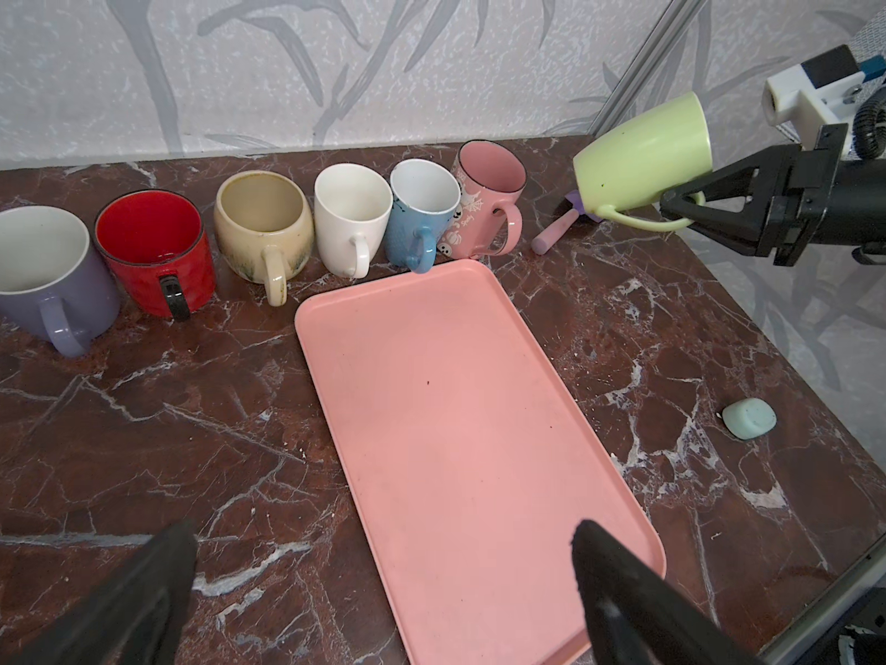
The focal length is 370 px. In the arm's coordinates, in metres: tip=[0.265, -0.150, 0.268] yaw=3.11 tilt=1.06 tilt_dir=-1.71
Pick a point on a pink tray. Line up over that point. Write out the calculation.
Pink tray: at (463, 431)
Spot straight below the gripper: (321, 580)
Gap right in the image ≈ 0.136 m
Gap up in the image ≈ 0.124 m
Image right, in the arm's axes = (cos(yaw), sin(yaw)) = (cos(3.11), sin(3.11)) = (-1.000, 0.032)
Image up, in the arm's axes = (-sin(yaw), cos(yaw)) = (-0.032, -1.000)
Move = gap right * image right + gap up * image up = 0.136 * (-1.000, 0.032) + 0.124 * (-0.032, -1.000) = (-0.140, -0.120) m
Target = tip + move = (0.265, -0.150) + (-0.140, -0.120) = (0.125, -0.270) m
Distance to move = sqrt((-0.140)^2 + (-0.120)^2) = 0.184 m
Lined up before moving (within 0.02 m)? 0.184 >= 0.02, so no
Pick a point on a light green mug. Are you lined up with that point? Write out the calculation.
Light green mug: at (641, 155)
Spot straight below the gripper: (321, 580)
Gap right in the image ≈ 0.251 m
Gap up in the image ≈ 0.304 m
Image right, in the arm's axes = (cos(yaw), sin(yaw)) = (cos(3.11), sin(3.11)) = (-1.000, 0.032)
Image up, in the arm's axes = (-sin(yaw), cos(yaw)) = (-0.032, -1.000)
Move = gap right * image right + gap up * image up = 0.251 * (-1.000, 0.032) + 0.304 * (-0.032, -1.000) = (-0.261, -0.296) m
Target = tip + move = (0.265, -0.150) + (-0.261, -0.296) = (0.004, -0.446) m
Distance to move = sqrt((-0.261)^2 + (-0.296)^2) = 0.395 m
Lined up (within 0.02 m)? 0.395 >= 0.02, so no
